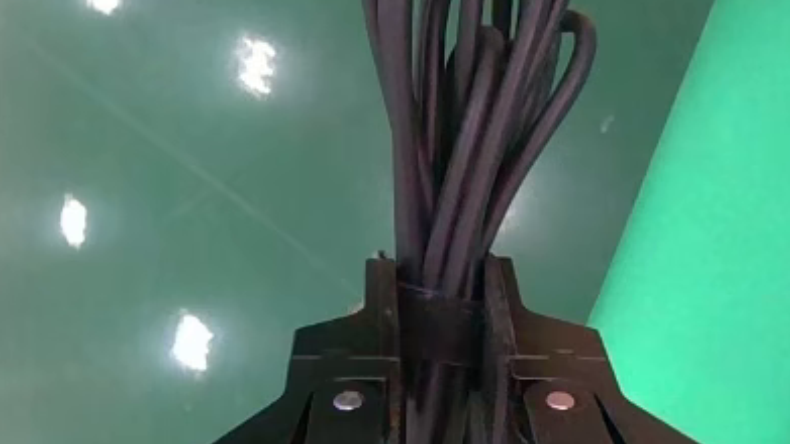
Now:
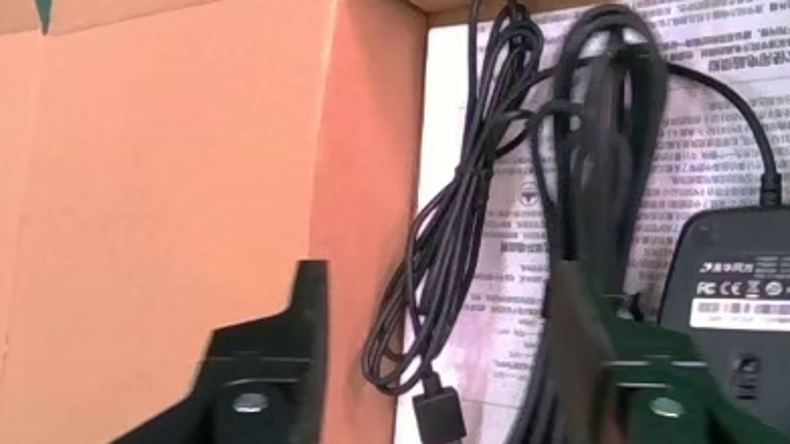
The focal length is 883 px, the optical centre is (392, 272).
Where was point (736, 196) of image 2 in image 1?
out of view
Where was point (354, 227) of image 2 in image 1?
out of view
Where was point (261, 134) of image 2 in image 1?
out of view
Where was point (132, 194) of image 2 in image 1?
out of view
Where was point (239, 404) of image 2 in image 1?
on the gripper
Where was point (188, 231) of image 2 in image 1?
out of view
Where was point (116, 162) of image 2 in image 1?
out of view
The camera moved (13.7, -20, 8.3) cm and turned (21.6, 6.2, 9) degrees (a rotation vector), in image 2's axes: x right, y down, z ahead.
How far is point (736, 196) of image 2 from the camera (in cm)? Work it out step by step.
In image 1: out of view, so can't triangulate
Depth by eye ≈ 24.3 cm
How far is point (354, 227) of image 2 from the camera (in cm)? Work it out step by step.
In image 1: out of view, so can't triangulate
Depth by eye ≈ 30.0 cm
